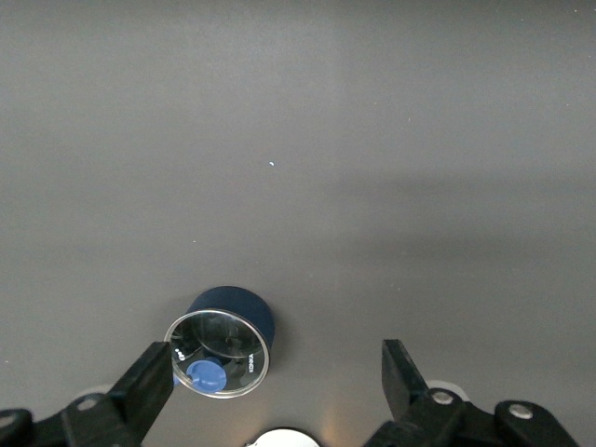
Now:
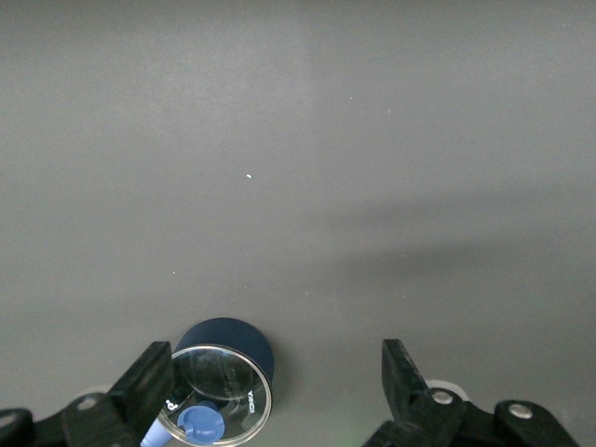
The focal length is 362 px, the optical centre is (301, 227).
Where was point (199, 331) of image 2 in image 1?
[211, 296]
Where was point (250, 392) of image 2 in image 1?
[251, 355]
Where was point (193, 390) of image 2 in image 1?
[201, 346]
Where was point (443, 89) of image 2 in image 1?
[463, 104]
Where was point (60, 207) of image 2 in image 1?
[98, 170]
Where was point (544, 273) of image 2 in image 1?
[531, 284]
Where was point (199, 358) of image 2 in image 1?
[210, 320]
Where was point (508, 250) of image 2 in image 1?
[502, 259]
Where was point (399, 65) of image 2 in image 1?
[424, 77]
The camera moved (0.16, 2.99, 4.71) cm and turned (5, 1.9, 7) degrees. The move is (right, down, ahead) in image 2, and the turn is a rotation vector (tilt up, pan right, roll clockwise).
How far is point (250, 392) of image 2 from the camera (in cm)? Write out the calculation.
Match in image 1: (251, 355)
Lens distortion: small
Without the rotation = (251, 355) rotated by (-5, -1.9, -7) degrees = (255, 399)
Disparity in y = 399 - 392 = 7 px, too small to triangulate
Estimated depth ~ 50.5 cm
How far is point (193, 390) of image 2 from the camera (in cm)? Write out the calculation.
Match in image 1: (201, 346)
Lens distortion: small
Without the rotation = (201, 346) rotated by (-5, -1.9, -7) degrees = (202, 396)
Disparity in x = 202 - 193 = 9 px, too small to triangulate
Estimated depth ~ 50.8 cm
